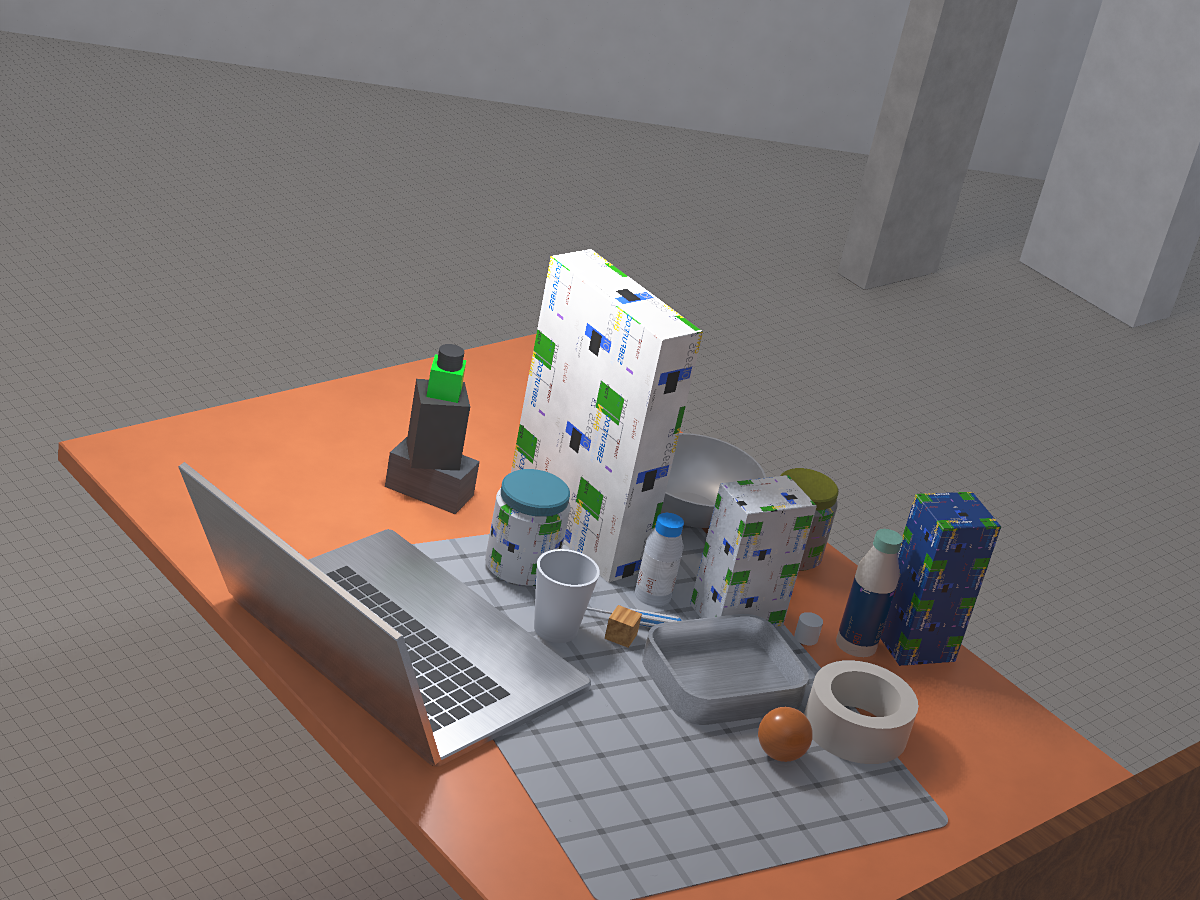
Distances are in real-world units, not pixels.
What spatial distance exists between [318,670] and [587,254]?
56.5 cm

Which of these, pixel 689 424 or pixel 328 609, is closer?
pixel 328 609

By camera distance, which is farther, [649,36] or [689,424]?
[649,36]

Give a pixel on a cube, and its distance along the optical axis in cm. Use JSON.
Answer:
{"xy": [623, 626], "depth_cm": 217.8}

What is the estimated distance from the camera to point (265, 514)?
228.3 centimetres

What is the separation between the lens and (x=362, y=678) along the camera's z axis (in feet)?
6.429

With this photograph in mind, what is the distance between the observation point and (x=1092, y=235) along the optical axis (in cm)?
481.6

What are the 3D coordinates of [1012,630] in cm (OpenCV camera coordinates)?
(74.0, 32.4, 359.7)

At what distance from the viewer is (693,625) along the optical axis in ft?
7.197

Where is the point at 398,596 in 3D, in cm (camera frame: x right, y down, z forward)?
(-21.8, 15.9, 217.2)

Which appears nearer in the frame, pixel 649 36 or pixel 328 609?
pixel 328 609

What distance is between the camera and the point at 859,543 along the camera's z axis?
3754 mm

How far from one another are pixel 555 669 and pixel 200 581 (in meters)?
0.395

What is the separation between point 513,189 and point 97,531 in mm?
1775

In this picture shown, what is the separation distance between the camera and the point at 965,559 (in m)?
2.193

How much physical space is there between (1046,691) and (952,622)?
1.290 meters

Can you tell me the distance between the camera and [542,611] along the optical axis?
2.155 metres

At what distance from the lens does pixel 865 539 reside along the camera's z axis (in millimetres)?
3769
